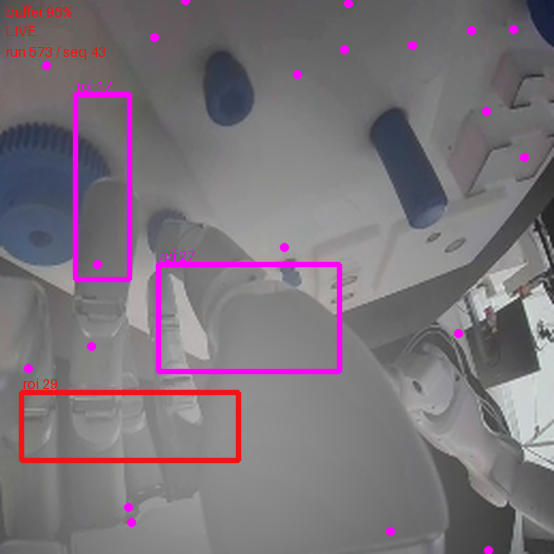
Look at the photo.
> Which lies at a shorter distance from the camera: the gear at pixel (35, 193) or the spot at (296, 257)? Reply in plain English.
Looks like the gear at pixel (35, 193).
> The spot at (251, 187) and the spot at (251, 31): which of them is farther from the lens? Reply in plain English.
The spot at (251, 187) sits farther back.
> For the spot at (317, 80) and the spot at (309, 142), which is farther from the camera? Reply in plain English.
The spot at (309, 142), it's more distant.
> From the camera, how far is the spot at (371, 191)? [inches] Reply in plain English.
Approximately 6.8 in.
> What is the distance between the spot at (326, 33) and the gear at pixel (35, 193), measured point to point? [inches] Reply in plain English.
Estimated: 4.1 in.
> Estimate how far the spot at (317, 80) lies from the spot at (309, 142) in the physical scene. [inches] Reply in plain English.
It's about 0.9 in.
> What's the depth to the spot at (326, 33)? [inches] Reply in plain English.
The camera is 3.0 in from the spot at (326, 33).
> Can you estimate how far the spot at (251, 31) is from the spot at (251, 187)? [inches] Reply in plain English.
2.3 in
